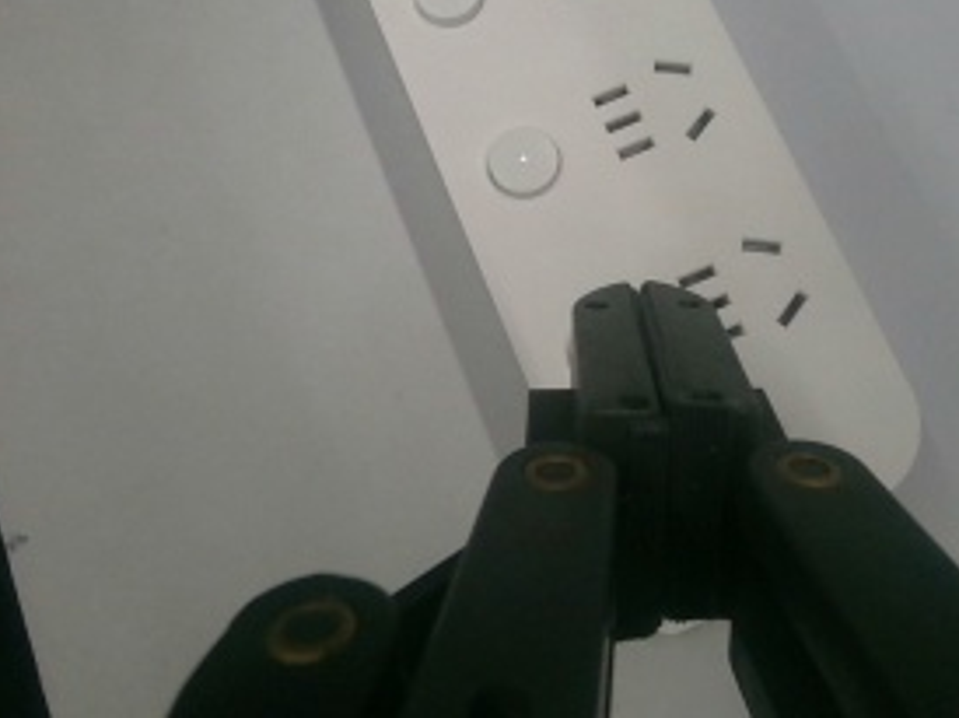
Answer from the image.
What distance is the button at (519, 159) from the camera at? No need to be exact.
16 centimetres
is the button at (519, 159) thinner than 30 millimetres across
Yes
